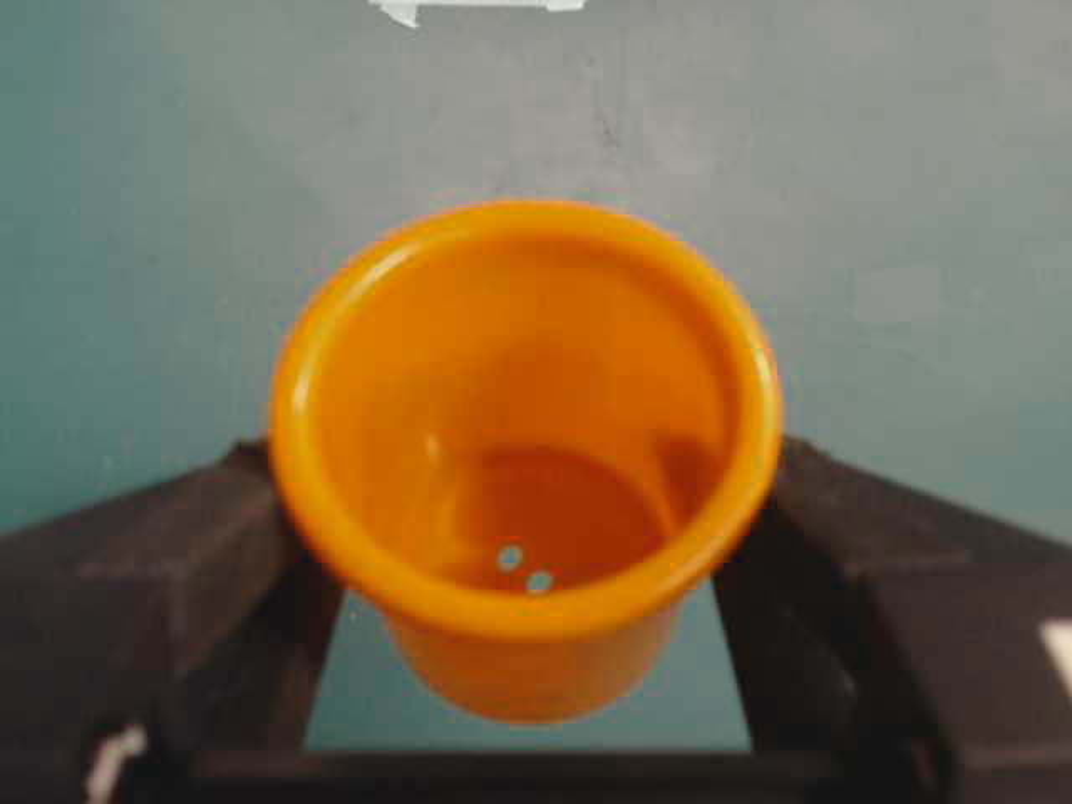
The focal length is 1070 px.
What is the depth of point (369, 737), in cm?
22.9
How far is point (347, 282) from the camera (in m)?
0.127
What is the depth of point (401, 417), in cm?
14.6
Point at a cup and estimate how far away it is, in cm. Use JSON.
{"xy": [526, 401], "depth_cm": 15.4}
